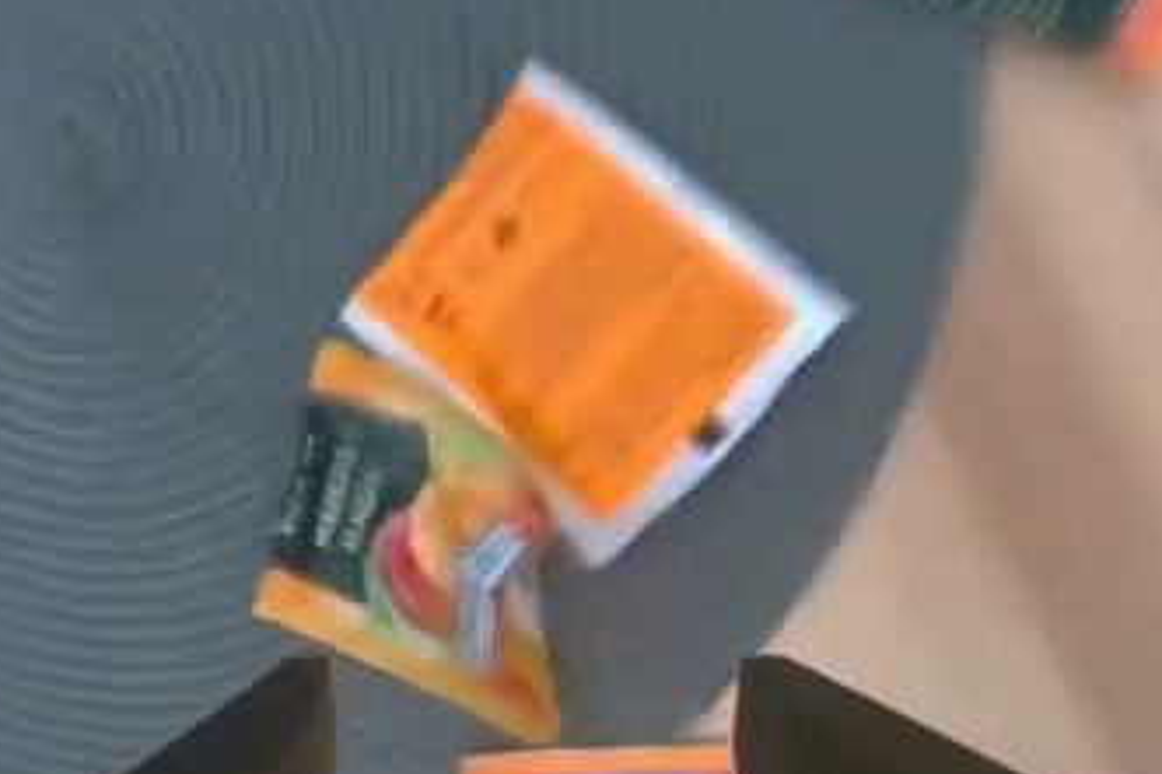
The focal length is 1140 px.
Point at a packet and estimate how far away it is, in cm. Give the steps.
Pixel: (582, 295)
Edge pixels: (436, 196), (733, 447)
Apparent size = sqrt((733 - 436)^2 + (447 - 196)^2) = 389 px
True size ≈ 7.7 cm
Distance = focal length * true size / apparent size = 1140 * 7.7 / 389 = 22.6 cm
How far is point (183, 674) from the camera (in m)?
0.263
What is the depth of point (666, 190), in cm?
21.5
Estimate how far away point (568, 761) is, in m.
0.238
